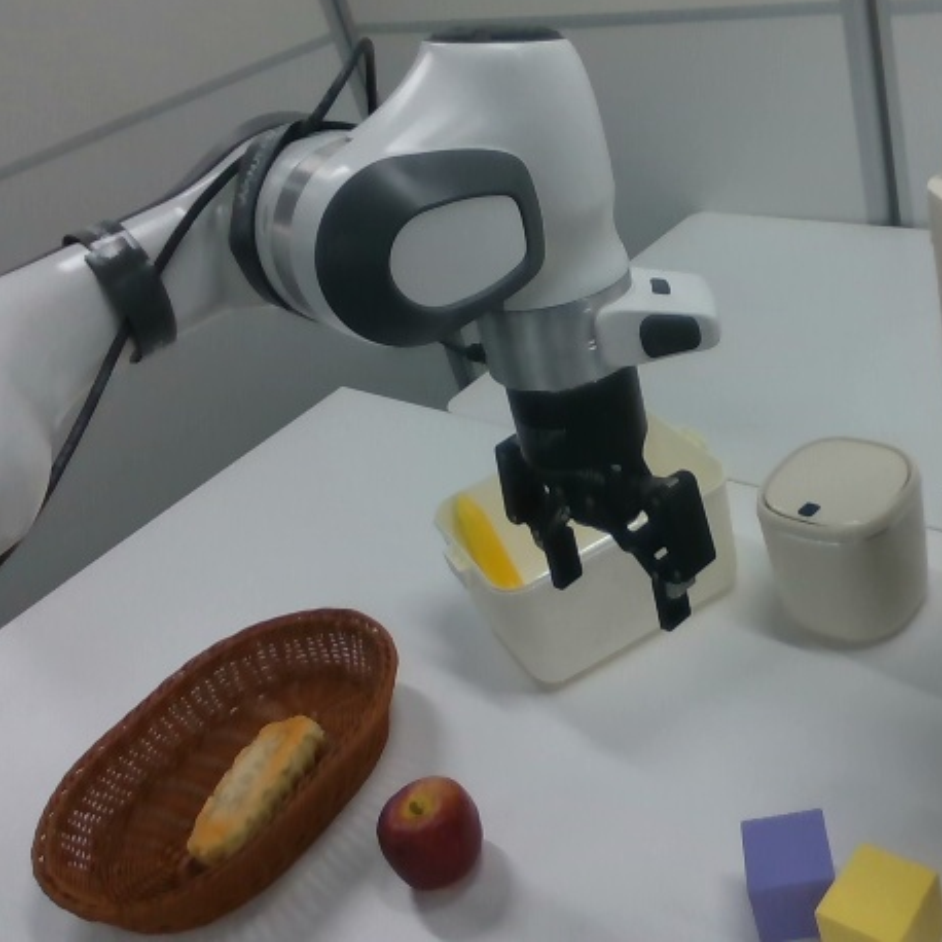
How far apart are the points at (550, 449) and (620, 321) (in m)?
0.085
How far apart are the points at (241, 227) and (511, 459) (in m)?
0.221
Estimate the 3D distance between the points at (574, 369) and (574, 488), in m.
0.102
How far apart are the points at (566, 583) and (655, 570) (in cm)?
10.4
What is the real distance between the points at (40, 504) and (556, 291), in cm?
25.7
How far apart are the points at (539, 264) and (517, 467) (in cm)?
17.8
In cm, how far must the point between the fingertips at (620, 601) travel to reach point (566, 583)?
4.4
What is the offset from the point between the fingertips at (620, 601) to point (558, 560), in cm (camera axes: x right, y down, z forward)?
-3.9, -2.4, 1.4
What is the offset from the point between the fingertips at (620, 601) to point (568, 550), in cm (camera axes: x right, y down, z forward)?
-3.3, -3.0, 1.9
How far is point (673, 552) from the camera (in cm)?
69.5
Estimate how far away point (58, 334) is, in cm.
56.9
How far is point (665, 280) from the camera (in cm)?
68.4
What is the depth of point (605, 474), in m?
0.705
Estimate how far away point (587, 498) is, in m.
0.713
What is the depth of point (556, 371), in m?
0.652
